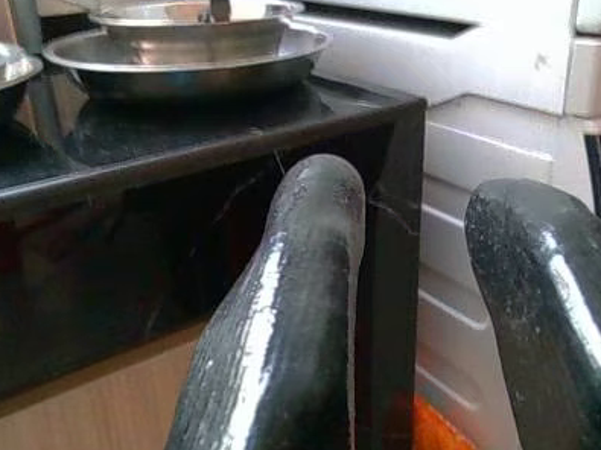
Query: Let me know the depth of point x=43, y=444. [cm] Round it. Digits only.
Result: 39
Query: What's the camera depth reading for point x=285, y=338? [cm] Round it. Digits only.
Result: 6
Query: Point x=422, y=262 and point x=315, y=209: which one is nearer to the camera?
Result: point x=315, y=209
Query: Compute the depth of point x=280, y=285 in camera coordinates. [cm] Round it. Digits only.
Result: 7
Query: Please determine how far apart point x=280, y=285 and point x=306, y=202 are. [cm] Round it. Digits only.
Result: 2
Query: If I'm looking through this camera, how far away is point x=306, y=202? [cm] Round it. Digits only.
Result: 8
Query: Point x=594, y=105 closer than 80 centimeters to the lens?
Result: Yes.
Query: For the log: distance between point x=594, y=105 and point x=43, y=444? [cm] Round it. Digits only.
Result: 39
